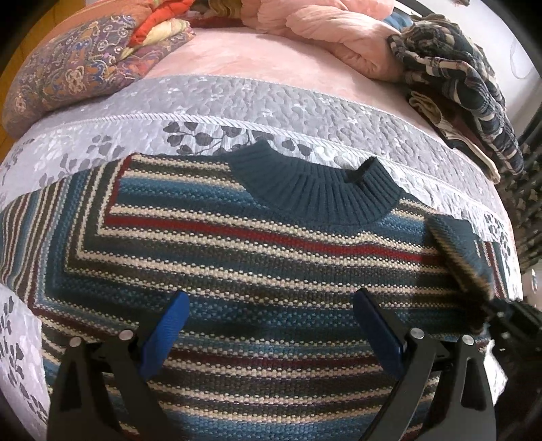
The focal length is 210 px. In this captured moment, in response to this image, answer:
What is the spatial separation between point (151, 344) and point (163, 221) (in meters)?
0.12

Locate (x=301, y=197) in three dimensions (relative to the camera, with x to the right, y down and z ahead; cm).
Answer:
(2.9, -3.1, 19.1)

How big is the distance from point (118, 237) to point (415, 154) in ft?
1.39

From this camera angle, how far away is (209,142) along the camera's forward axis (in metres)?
0.22

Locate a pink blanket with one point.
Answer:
(325,30)

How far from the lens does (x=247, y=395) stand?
11.7cm

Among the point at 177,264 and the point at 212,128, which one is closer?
the point at 177,264

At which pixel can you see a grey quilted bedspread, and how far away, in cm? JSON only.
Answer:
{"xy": [271, 101], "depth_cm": 27.5}

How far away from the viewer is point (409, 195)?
0.21 metres

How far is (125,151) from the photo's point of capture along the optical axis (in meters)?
0.20

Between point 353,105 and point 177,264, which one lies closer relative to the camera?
point 177,264

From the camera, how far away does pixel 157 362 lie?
0.07 m

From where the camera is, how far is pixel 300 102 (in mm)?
286

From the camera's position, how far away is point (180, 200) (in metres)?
0.17

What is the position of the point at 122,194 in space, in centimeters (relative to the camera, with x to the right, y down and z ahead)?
(-14.3, -3.5, 16.2)

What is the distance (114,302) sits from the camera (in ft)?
0.41

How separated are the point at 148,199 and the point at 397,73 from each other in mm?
653

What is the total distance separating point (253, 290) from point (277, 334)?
3.8cm

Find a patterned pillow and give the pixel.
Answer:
[78, 71]

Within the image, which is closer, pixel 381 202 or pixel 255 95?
pixel 381 202
